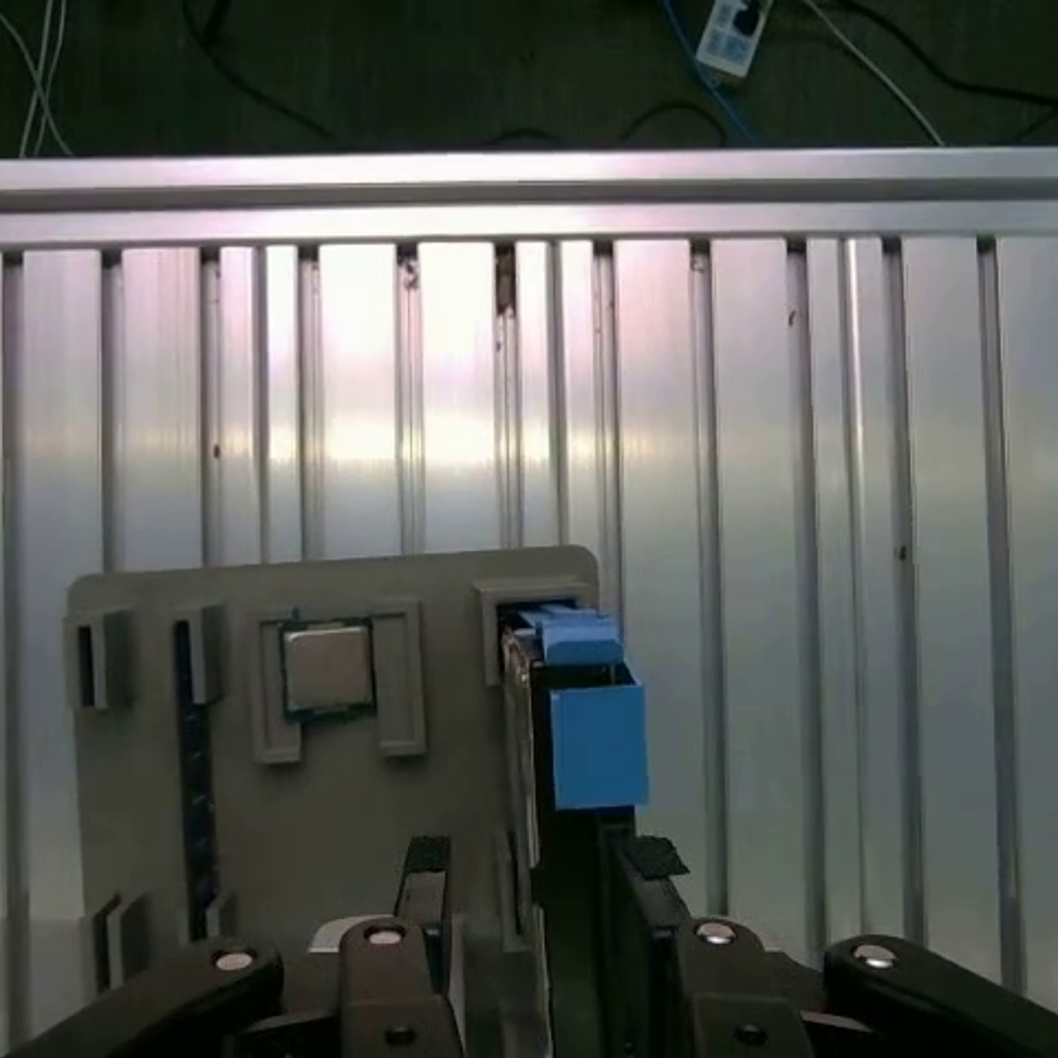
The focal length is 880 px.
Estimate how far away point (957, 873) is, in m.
0.352
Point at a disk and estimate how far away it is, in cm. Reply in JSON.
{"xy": [574, 717], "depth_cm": 19.1}
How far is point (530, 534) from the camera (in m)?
0.352
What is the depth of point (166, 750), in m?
0.338
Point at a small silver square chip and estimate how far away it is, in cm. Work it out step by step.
Pixel: (329, 662)
Edges: (325, 625), (330, 713)
Size in the image = sqrt((330 - 325)^2 + (713 - 625)^2) = 88 px
True size ≈ 3.3 cm
Depth = focal length * true size / size in the image = 880 * 3.3 / 88 = 33.0 cm
